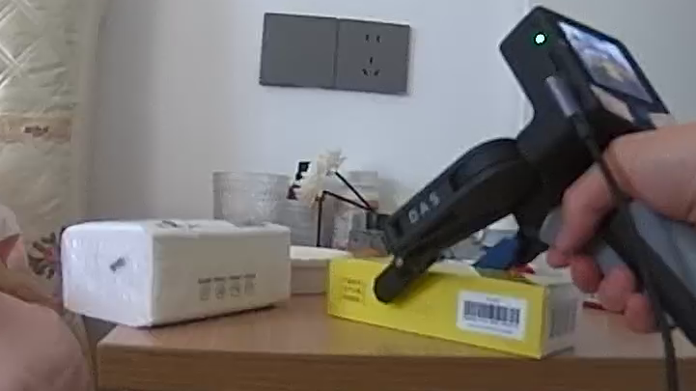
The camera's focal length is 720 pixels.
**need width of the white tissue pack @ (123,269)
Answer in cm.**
around 5.9 centimetres

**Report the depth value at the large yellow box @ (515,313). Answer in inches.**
around 15.4 inches

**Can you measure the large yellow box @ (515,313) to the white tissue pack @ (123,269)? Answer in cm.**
around 22.6 centimetres

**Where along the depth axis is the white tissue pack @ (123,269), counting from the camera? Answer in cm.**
around 39.8 centimetres

